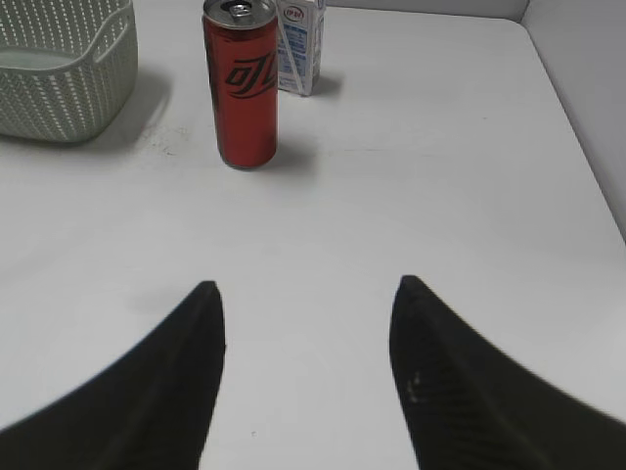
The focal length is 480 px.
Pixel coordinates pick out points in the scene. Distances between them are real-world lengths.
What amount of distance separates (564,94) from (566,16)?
0.090 m

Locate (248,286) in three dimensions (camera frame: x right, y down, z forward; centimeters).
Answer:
(-5.0, 5.2, 36.4)

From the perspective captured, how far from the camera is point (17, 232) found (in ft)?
1.254

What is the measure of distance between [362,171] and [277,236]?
11.0cm

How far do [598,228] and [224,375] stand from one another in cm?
33.7

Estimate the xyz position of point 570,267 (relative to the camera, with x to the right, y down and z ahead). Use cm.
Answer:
(20.8, 4.1, 39.4)

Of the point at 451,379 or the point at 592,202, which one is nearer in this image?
the point at 451,379

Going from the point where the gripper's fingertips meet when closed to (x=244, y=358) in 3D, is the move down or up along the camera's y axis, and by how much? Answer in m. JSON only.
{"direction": "down", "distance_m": 0.071}

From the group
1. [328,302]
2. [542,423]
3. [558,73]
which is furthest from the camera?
[558,73]

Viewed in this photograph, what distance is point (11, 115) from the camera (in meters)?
0.408

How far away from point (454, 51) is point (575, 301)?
344 mm

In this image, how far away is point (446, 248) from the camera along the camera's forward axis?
1.307 feet

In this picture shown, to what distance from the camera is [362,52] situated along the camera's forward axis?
57.6 centimetres

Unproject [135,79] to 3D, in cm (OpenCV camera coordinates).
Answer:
(-18.4, -14.1, 49.6)

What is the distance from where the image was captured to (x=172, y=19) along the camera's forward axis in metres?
0.595

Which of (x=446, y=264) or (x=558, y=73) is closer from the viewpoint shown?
(x=446, y=264)

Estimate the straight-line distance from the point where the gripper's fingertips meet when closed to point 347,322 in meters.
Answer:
0.236

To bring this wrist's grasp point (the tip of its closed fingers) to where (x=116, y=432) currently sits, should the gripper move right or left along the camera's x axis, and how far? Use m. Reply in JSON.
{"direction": "left", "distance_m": 0.025}

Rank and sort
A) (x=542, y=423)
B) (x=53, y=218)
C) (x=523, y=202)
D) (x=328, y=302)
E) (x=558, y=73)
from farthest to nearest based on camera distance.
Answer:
(x=558, y=73) → (x=523, y=202) → (x=53, y=218) → (x=328, y=302) → (x=542, y=423)

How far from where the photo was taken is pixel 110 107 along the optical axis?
0.444 m

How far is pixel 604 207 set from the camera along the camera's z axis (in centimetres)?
43.9

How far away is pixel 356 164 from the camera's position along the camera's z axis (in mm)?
454

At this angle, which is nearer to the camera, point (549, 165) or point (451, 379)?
point (451, 379)

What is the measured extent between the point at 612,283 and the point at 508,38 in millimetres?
361

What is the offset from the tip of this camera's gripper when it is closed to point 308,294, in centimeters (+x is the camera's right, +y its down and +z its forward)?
(-0.4, 3.3, 24.1)

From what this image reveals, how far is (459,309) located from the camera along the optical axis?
14.27 inches

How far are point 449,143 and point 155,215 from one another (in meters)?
0.290
